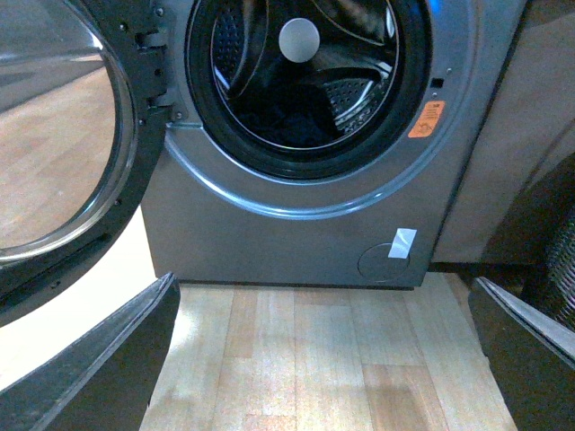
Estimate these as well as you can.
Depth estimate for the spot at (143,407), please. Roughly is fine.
84 mm
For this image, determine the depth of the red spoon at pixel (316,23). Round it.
can't see any red spoon
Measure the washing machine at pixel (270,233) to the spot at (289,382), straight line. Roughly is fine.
294 mm
